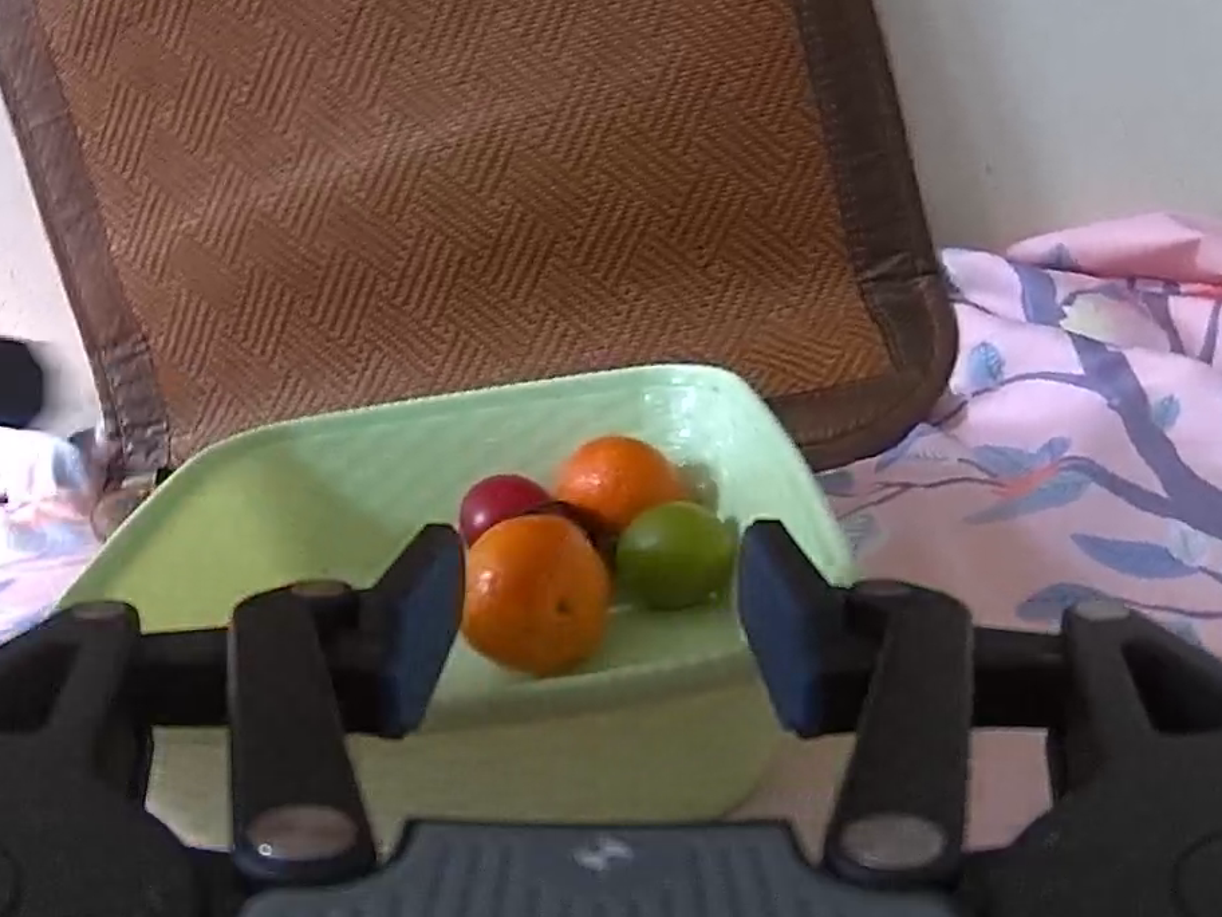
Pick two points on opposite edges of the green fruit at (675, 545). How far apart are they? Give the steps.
Real size ≈ 2.9 cm
Endpoints: (675, 502), (675, 610)
Size in the image = 610 - 502 = 108 px
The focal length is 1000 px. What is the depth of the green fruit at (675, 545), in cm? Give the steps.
Distance = focal length * real size / size in the image = 1000 * 2.9 / 108 = 26.9 cm
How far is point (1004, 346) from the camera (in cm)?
37.3
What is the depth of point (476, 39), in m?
0.398
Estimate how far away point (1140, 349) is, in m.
0.348
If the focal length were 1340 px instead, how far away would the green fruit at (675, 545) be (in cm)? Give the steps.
Distance = focal length * real size / size in the image = 1340 * 2.9 / 108 = 36.0 cm
